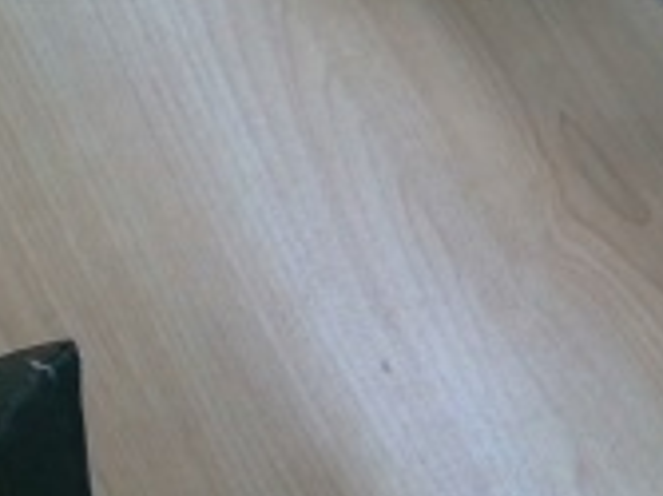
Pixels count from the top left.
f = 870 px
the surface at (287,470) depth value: 7.9 in
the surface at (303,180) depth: 8.7 in
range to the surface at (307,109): 8.9 in
